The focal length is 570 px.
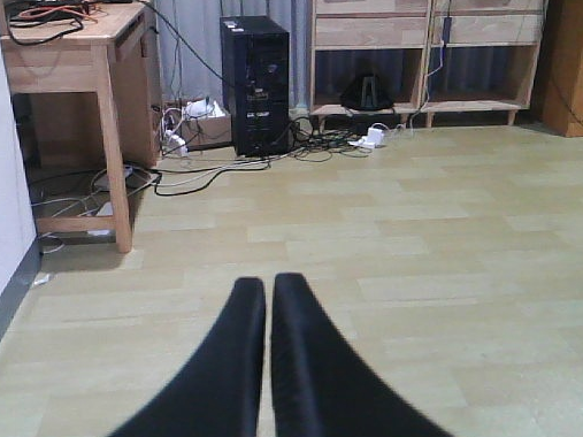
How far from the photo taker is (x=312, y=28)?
2795 mm

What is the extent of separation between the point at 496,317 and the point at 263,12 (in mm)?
2165

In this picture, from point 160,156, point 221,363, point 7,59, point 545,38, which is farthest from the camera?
point 545,38

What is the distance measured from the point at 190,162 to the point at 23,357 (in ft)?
4.01

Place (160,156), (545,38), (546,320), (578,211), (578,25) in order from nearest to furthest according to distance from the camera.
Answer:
(546,320), (578,211), (160,156), (578,25), (545,38)

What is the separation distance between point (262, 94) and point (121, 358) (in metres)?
1.31

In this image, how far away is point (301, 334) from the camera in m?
0.09

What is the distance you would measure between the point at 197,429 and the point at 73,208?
6.559ft

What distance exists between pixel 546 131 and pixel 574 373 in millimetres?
1948

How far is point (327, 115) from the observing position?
281.5 centimetres

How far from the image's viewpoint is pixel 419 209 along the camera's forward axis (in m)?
2.25

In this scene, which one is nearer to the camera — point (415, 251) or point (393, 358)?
point (393, 358)

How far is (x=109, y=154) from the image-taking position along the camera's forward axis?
157.1cm

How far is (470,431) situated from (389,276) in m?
0.60

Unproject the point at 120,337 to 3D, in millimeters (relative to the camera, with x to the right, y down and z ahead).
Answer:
(-426, 295, 1434)

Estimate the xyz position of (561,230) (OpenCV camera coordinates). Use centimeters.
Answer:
(97.1, 4.0, 212.2)

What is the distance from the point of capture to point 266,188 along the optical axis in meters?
2.20

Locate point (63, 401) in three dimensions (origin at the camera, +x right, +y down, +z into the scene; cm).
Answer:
(-48.6, 39.0, 124.3)

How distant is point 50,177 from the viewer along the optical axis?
2.17 meters

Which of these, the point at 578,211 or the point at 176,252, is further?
the point at 578,211

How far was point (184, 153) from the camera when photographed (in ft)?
8.24

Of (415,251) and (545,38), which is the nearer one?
(415,251)

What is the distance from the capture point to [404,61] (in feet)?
10.49
